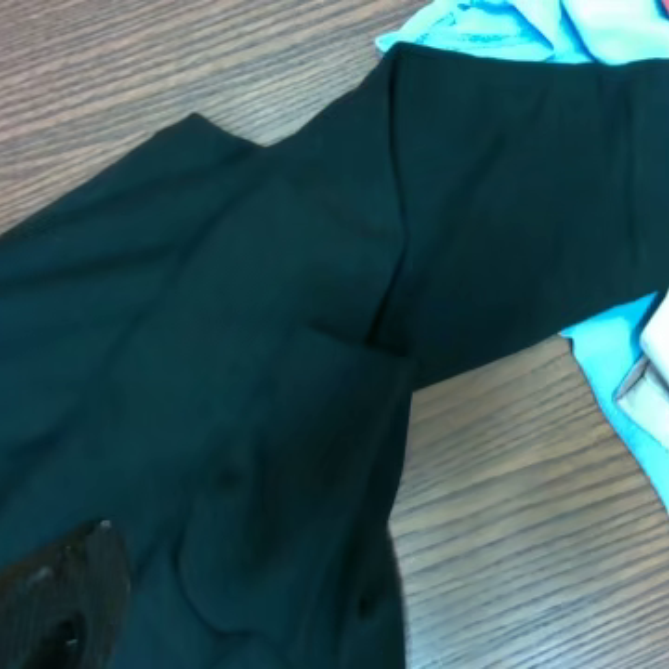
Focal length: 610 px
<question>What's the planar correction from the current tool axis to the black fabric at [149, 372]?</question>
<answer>left by 0.112 metres / down by 0.052 metres</answer>
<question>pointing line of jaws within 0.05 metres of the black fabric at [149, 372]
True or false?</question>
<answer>false</answer>
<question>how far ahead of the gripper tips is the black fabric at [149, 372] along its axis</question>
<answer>around 0.156 metres</answer>
